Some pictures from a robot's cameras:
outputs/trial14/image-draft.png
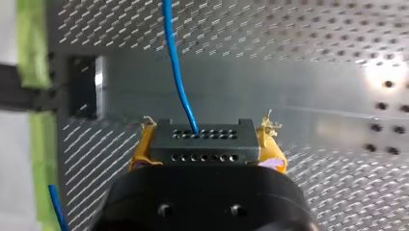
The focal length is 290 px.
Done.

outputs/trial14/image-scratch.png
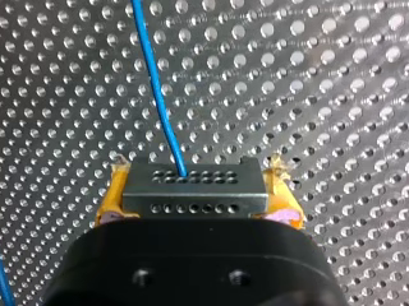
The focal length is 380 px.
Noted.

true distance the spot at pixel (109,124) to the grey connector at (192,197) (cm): 23.6
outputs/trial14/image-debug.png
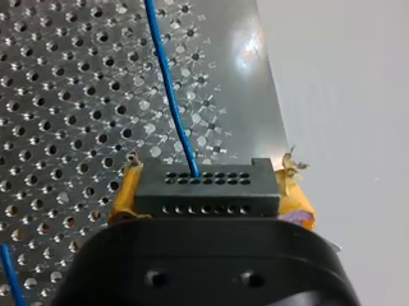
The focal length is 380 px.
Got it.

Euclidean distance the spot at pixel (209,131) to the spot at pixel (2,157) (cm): 16.6
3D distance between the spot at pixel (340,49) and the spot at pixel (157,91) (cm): 16.6
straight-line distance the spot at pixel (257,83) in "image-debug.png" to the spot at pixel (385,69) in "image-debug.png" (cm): 12.0
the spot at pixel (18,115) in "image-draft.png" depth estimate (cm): 50.5
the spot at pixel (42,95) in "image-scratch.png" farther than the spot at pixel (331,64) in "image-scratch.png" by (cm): 7.7
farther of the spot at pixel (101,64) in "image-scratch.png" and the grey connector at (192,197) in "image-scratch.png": spot at pixel (101,64) in "image-scratch.png"
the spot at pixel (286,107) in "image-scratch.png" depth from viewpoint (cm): 28.4
